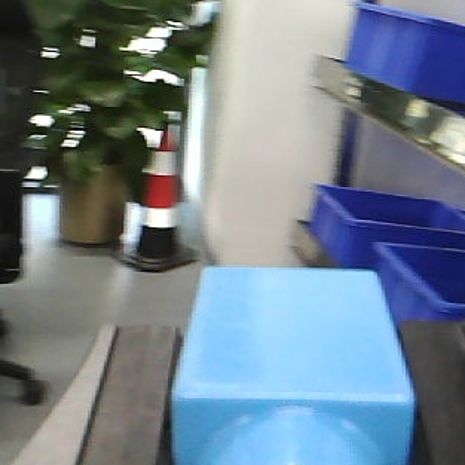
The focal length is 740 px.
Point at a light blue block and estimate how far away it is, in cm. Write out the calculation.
Location: (293, 398)
Edge pixels: (173, 413), (412, 413)
Size in the image = 412 - 173 = 239 px
True size ≈ 2.9 cm
Depth = focal length × true size / size in the image = 740 × 2.9 / 239 = 9.0 cm
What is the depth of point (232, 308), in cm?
10.7
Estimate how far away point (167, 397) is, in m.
0.093
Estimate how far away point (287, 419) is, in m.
0.087
